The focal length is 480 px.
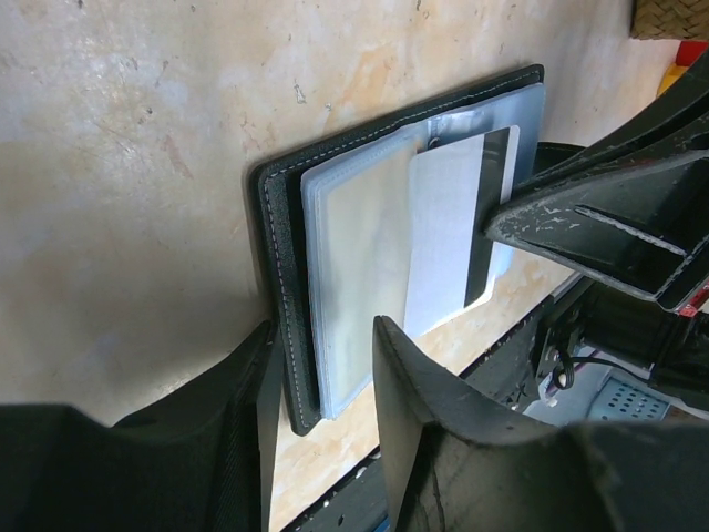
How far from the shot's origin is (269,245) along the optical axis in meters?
0.130

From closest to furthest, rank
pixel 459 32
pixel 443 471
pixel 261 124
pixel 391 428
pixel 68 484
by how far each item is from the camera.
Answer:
1. pixel 68 484
2. pixel 443 471
3. pixel 391 428
4. pixel 261 124
5. pixel 459 32

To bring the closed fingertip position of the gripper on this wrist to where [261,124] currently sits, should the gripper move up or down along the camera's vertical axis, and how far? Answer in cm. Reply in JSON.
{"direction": "up", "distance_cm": 5.5}

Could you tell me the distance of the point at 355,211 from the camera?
0.145m

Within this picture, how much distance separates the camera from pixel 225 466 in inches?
2.54

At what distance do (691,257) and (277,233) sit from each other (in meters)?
0.171

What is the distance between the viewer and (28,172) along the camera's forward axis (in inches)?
3.34

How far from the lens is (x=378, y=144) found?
0.145 meters

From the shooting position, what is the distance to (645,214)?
7.97 inches

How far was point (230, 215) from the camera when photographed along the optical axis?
124 mm

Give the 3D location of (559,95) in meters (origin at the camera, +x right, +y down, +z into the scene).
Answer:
(0.107, -0.089, 0.255)

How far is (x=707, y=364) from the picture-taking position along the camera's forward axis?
0.355 metres

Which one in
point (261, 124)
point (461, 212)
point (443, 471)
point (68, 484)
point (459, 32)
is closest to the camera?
point (68, 484)

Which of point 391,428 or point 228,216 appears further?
point 228,216

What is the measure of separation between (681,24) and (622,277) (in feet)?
0.541

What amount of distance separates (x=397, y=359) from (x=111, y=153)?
75 mm

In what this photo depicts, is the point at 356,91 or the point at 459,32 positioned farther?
the point at 459,32

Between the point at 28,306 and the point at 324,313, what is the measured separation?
0.081m

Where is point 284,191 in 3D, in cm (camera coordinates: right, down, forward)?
(-1.9, -2.0, 12.6)

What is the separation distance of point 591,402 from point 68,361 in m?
0.773

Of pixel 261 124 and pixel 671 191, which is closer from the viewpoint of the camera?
pixel 261 124

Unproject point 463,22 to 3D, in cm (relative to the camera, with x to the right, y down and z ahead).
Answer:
(3.8, -8.5, 17.0)

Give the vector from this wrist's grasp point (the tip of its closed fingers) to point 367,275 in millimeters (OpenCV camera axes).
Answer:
(13, -16, 12)

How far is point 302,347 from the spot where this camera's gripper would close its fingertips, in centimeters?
1.1

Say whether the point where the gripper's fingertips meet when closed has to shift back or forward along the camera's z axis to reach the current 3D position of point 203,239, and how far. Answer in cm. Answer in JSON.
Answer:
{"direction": "back", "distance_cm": 2.9}

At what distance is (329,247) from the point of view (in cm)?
14.2

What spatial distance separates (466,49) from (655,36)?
184 millimetres
